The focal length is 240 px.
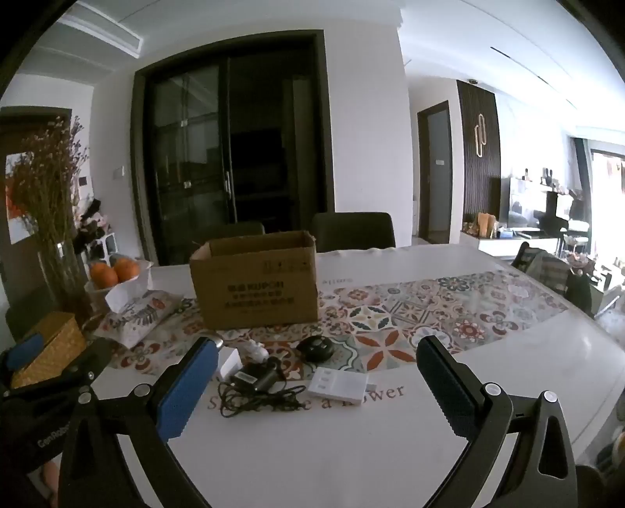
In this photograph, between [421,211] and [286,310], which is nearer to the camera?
[286,310]

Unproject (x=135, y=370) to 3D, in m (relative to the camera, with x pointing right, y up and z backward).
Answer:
(-0.329, -0.184, -0.318)

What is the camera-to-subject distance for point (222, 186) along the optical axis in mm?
1628

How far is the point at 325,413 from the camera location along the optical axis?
0.270 meters

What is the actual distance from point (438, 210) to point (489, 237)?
3.770 feet

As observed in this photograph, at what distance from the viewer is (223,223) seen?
1.730 meters

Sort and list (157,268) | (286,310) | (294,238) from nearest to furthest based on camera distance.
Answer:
(286,310) < (294,238) < (157,268)

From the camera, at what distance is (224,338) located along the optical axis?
1.377 feet

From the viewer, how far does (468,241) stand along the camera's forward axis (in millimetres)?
2405

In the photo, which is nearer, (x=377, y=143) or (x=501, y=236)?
(x=377, y=143)

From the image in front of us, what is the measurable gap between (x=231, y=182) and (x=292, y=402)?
5.484ft

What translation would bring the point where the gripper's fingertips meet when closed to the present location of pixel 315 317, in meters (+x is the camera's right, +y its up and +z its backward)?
(-0.003, -0.057, -0.328)

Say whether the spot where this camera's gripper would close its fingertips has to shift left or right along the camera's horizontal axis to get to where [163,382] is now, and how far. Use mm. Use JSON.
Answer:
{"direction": "left", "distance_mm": 56}

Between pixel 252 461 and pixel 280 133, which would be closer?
pixel 252 461

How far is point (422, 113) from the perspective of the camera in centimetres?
293.6

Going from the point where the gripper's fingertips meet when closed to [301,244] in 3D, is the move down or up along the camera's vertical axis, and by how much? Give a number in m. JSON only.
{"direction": "up", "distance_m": 0.093}

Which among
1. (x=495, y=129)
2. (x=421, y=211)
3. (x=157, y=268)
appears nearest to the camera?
(x=157, y=268)

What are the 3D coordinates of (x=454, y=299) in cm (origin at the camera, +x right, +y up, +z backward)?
(33.0, -7.2, -50.3)

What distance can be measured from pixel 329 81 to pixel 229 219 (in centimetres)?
125.1

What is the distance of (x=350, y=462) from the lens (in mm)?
199

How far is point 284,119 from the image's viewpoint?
157.2cm

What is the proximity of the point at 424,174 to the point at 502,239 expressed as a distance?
173.8cm

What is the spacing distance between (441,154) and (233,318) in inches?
142.11

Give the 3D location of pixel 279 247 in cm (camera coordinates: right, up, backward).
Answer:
(-8.2, 4.8, -54.0)

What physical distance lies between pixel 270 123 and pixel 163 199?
3.406 feet

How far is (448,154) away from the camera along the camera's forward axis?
2.688m

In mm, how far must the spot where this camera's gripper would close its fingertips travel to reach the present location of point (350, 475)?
193
